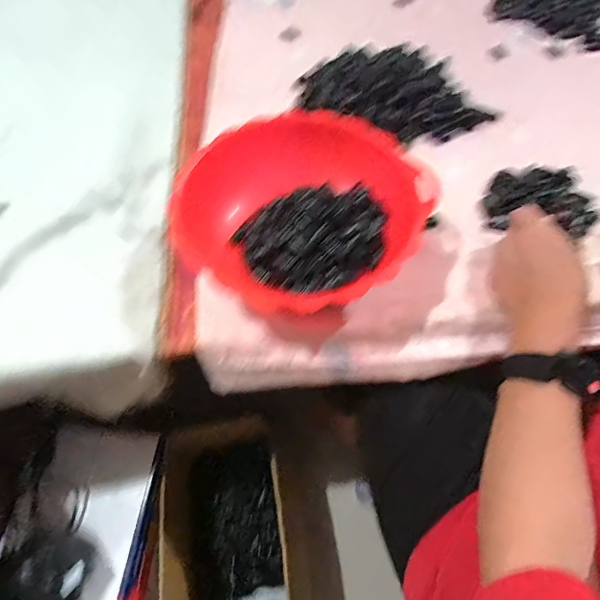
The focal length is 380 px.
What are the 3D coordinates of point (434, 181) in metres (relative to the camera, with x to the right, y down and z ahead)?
(0.137, -0.120, 0.385)

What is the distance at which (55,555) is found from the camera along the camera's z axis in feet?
1.796

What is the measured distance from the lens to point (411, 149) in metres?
0.534

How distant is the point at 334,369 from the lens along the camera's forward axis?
0.386m

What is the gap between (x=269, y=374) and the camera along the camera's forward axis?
388 millimetres

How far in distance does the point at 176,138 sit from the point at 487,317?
0.475m

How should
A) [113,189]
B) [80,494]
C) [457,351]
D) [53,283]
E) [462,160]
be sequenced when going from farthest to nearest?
[80,494] → [462,160] → [113,189] → [53,283] → [457,351]

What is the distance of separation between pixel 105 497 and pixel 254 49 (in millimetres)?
796

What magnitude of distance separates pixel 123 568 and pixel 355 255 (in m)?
0.572

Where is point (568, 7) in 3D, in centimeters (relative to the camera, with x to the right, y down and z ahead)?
(50.6, -55.2, 71.3)

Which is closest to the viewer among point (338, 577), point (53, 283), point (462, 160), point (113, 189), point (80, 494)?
point (53, 283)

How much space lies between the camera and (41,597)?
527 mm

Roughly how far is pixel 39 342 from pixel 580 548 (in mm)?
499

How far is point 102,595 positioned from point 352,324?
1.749 feet

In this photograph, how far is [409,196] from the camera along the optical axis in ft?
1.294

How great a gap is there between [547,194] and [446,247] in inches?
5.73

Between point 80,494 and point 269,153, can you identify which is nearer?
point 269,153

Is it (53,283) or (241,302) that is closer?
(241,302)

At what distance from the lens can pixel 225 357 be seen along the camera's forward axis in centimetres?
39.0

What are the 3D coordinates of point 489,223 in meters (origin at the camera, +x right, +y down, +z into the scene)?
(0.229, -0.092, 0.457)

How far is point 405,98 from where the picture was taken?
0.538 metres

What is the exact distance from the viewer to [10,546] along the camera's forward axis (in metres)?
0.538

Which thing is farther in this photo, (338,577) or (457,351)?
(338,577)
